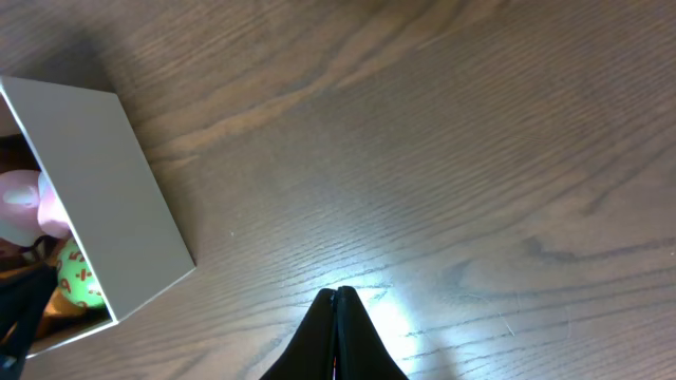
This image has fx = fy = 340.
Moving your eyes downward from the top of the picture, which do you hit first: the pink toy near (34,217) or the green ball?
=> the pink toy
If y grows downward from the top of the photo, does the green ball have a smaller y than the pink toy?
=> no
